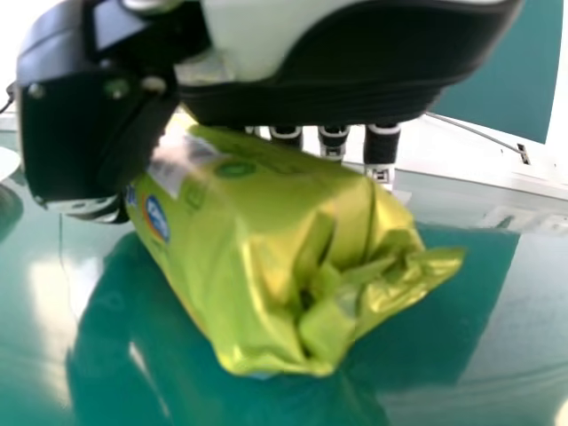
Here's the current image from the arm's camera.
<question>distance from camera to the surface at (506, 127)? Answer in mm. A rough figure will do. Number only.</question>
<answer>569</answer>
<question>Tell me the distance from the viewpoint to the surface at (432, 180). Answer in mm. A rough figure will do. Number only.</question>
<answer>464</answer>
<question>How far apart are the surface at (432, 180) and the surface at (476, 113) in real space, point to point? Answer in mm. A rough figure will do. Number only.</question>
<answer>209</answer>
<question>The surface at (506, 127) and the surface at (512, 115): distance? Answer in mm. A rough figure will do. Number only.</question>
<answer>27</answer>
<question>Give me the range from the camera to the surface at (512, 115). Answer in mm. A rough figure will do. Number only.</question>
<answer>563</answer>
